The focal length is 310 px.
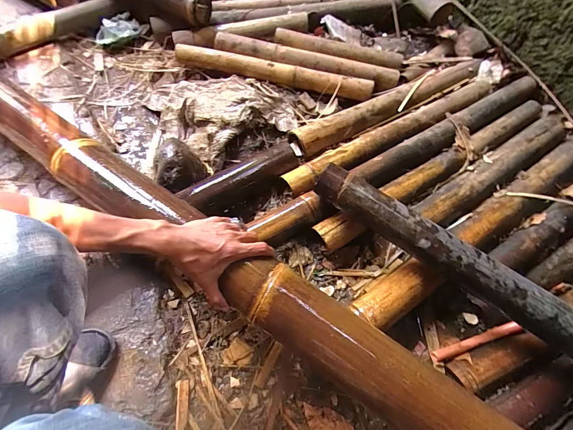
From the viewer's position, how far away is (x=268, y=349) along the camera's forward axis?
0.59 m

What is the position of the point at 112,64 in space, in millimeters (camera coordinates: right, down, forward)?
(-548, -475, 964)

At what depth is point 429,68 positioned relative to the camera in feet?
2.94

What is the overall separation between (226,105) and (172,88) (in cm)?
22.0

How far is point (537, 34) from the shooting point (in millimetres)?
835

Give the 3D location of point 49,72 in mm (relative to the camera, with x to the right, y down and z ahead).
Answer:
(-699, -421, 903)

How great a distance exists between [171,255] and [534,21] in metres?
1.09

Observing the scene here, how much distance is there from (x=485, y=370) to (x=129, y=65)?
3.991 feet

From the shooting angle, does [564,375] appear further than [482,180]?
No

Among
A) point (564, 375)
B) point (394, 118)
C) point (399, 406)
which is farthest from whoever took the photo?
point (394, 118)

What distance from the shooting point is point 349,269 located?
2.154 feet

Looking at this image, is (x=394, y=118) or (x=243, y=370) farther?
(x=394, y=118)

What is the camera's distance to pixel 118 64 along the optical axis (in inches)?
38.10

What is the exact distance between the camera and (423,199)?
0.71 metres

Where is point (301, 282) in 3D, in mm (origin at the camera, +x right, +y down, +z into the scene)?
(23, 102, 462)

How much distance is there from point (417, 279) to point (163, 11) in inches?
40.02

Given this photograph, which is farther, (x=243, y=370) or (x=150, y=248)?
(x=243, y=370)

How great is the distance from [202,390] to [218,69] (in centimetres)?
81.0

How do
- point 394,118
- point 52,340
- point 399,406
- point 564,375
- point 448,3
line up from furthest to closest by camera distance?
point 448,3
point 394,118
point 564,375
point 399,406
point 52,340

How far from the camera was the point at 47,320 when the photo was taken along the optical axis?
0.23 metres

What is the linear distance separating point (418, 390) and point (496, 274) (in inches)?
9.94

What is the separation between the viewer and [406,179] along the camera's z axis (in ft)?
2.29

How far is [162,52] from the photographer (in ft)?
3.12
